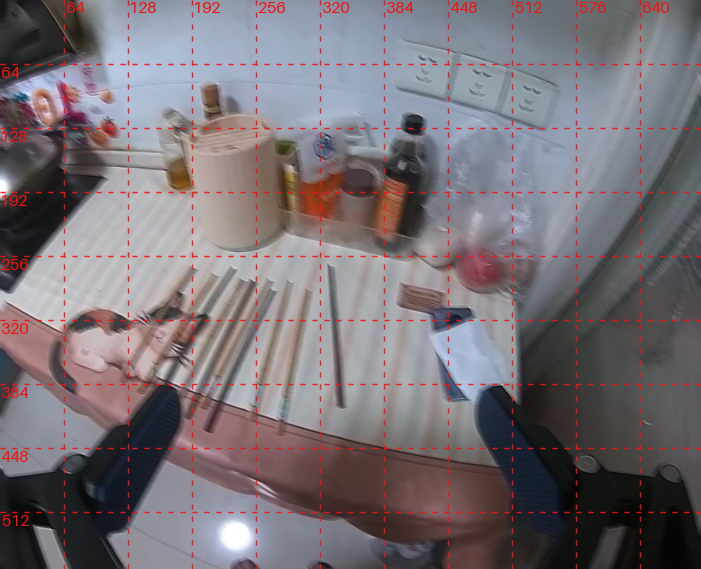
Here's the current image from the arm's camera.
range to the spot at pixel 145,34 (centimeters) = 49.1
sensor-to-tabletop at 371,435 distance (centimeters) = 44.5
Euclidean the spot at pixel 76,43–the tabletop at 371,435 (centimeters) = 96.7
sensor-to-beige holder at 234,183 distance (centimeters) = 50.5
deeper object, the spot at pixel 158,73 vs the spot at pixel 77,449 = spot at pixel 77,449
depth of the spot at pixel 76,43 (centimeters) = 45.6
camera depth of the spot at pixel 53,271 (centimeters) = 54.3
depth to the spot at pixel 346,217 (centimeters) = 61.6
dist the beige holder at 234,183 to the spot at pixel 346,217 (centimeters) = 20.7
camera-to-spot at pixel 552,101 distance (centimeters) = 47.1
